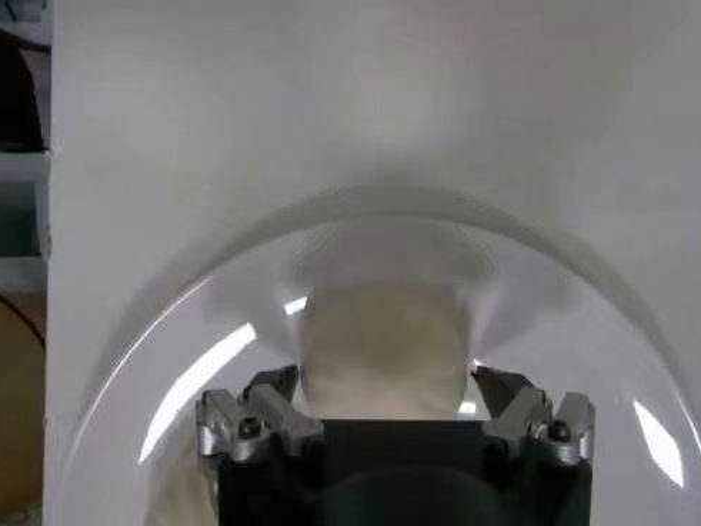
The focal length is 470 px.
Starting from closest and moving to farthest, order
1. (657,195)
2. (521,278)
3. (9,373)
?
(521,278) < (657,195) < (9,373)

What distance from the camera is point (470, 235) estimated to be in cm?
22.4

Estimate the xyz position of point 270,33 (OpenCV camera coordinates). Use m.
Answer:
(-0.044, -0.125, 0.257)

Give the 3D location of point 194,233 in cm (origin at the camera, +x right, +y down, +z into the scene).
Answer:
(-8.3, -1.6, 25.1)

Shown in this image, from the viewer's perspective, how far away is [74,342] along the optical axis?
0.249 meters

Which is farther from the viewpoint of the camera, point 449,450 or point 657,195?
point 657,195

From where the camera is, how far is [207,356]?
9.10 inches

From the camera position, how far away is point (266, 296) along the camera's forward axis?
0.756 ft

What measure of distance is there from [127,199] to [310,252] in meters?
0.107

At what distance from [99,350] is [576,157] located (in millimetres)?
276

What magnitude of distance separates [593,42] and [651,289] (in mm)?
140

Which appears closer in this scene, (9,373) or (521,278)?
(521,278)

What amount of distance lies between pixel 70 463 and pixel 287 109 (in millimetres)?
204

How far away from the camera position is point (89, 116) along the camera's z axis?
0.838 feet

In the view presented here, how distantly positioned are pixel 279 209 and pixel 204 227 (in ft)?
0.133

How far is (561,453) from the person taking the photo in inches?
5.60

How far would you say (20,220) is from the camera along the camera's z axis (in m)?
0.787

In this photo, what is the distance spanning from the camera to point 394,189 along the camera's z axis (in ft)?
0.825

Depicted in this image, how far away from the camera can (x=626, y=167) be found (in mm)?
251

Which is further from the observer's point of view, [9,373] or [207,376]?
[9,373]

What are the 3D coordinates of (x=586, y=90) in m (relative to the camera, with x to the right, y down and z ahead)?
(0.130, -0.095, 0.253)

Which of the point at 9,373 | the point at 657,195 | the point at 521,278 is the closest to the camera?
the point at 521,278

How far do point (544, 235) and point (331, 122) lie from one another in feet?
0.428
